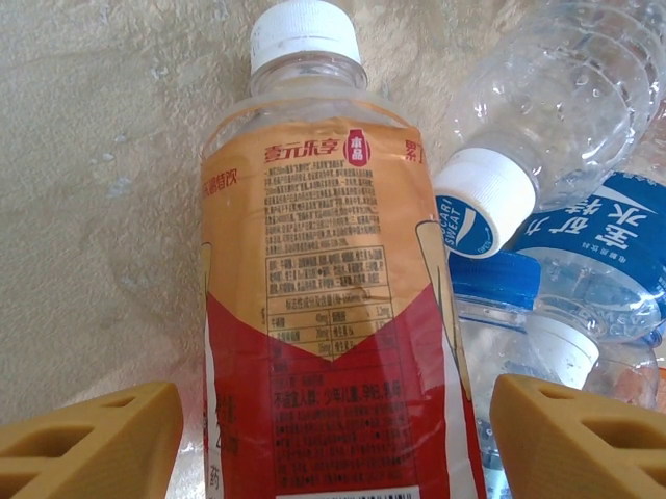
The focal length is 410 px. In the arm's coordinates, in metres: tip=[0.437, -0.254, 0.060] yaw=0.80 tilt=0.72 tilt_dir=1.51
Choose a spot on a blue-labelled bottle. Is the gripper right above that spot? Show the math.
Blue-labelled bottle: pixel (609, 244)
Spot straight below the gripper: (332, 394)
Offset right in the image ≈ 0.120 m
Offset up in the image ≈ 0.036 m
Image right, in the arm's axes = (cos(yaw), sin(yaw)) = (cos(0.80), sin(0.80)) = (0.697, 0.717)
Image up, in the arm's axes = (-sin(yaw), cos(yaw)) = (-0.717, 0.697)
Move = offset right · image right + offset up · image up = 0.120 · (0.697, 0.717) + 0.036 · (-0.717, 0.697) = (0.058, 0.111) m
New position = tip + move = (0.437, -0.254) + (0.058, 0.111) = (0.495, -0.143) m
Distance to move = √(0.058² + 0.111²) = 0.125 m
Lined up (within 0.02 m)? 0.125 ≥ 0.02, so no
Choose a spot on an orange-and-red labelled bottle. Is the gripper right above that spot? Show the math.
Orange-and-red labelled bottle: pixel (333, 291)
Spot straight below the gripper: (332, 394)
Offset right in the image ≈ -0.011 m
Offset up in the image ≈ 0.027 m
Image right, in the arm's axes = (cos(yaw), sin(yaw)) = (cos(0.80), sin(0.80)) = (0.697, 0.717)
Image up, in the arm's axes = (-sin(yaw), cos(yaw)) = (-0.717, 0.697)
Move = offset right · image right + offset up · image up = -0.011 · (0.697, 0.717) + 0.027 · (-0.717, 0.697) = (-0.027, 0.011) m
New position = tip + move = (0.437, -0.254) + (-0.027, 0.011) = (0.410, -0.243) m
Distance to move = √((-0.027)² + 0.011²) = 0.029 m
Lined up (within 0.02 m)? 0.029 ≥ 0.02, so no
